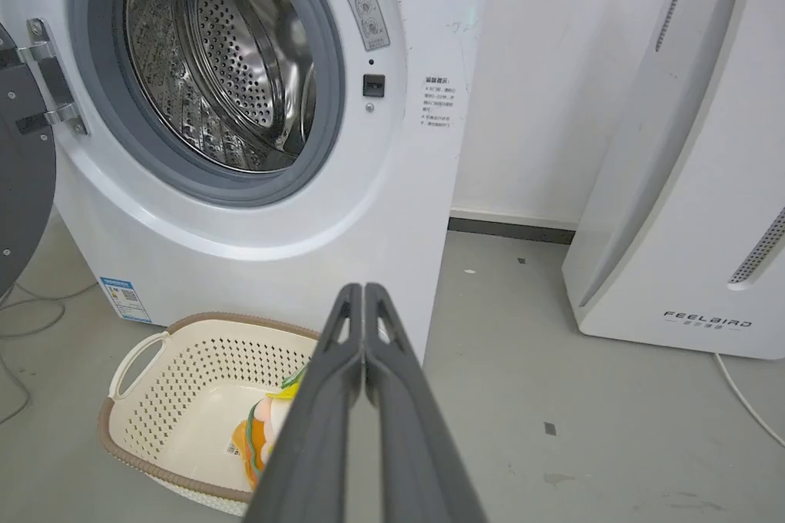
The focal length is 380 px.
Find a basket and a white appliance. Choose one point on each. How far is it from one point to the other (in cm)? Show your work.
Basket: pixel (226, 358), depth ≈ 63.8 cm
White appliance: pixel (240, 125), depth ≈ 83.5 cm
Difference in the image plane ≈ 47.1 cm
Depth difference = 83.5 - 63.8 = 19.7 cm
Total distance = √(difference in the image plane² + depth difference²) = √(47.1² + 19.7²) = 51.1 cm
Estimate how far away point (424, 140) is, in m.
0.396
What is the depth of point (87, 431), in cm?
60.6
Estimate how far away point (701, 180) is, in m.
0.494
